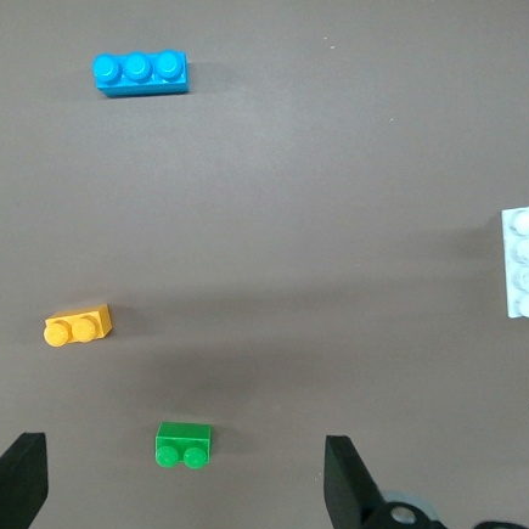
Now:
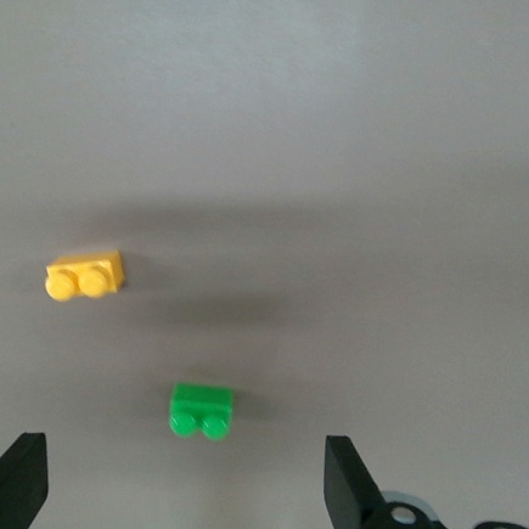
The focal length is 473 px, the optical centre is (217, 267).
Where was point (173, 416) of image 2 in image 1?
[157, 449]
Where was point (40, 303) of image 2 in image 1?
[39, 350]
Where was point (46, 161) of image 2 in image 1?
[45, 231]
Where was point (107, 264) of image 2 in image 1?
[96, 314]
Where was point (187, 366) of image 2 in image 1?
[170, 405]
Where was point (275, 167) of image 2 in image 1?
[233, 226]
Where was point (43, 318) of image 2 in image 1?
[42, 367]
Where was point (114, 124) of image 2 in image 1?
[100, 199]
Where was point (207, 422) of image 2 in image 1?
[188, 453]
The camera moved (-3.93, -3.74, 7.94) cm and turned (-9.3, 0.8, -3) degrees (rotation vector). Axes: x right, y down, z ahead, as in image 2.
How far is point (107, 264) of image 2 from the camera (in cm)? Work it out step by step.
In image 1: (96, 314)
Lens distortion: small
Without the rotation = (96, 314) rotated by (9.3, -0.8, 3) degrees = (89, 231)
Parallax in y = 231 − 264 = -33 px
Pixels from centre = 231 − 267 = -36 px
Depth = (focal length × move down − pixels from centre × move ahead) ÷ parallax = (473 × (-3.74) − (-36) × 7.94) ÷ (-33) = (-1769.02 − (-285.84)) ÷ (-33) = -1483.18 ÷ (-33) = 44.9 cm
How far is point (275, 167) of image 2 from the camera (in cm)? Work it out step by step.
In image 1: (233, 226)
Lens distortion: small
Without the rotation = (233, 226) rotated by (9.3, -0.8, 3) degrees = (231, 148)
Parallax in x = 231 − 275 = -44 px
Pixels from centre = 231 − 217 = 14 px
Depth = (focal length × move right − pixels from centre × move ahead) ÷ parallax = (473 × (-3.93) − 14 × 7.94) ÷ (-44) = (-1858.89 − 111.16) ÷ (-44) = -1970.05 ÷ (-44) = 44.8 cm
